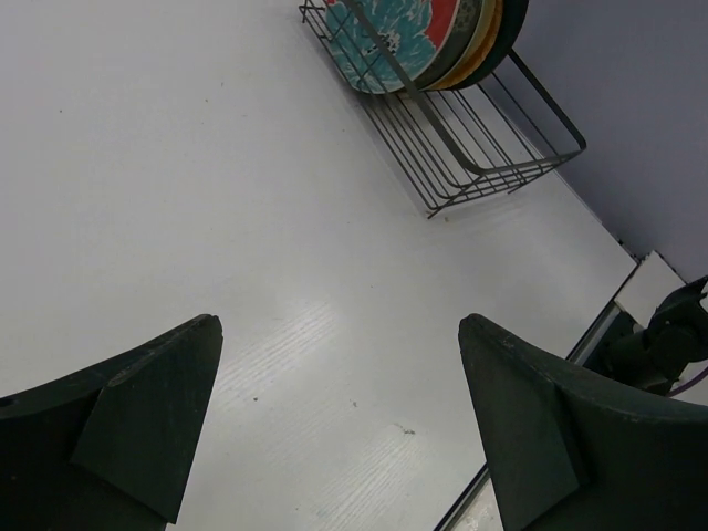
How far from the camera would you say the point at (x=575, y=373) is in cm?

9.0 cm

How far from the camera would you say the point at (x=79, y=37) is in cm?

45.3 cm

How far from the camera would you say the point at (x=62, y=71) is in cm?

42.4 cm

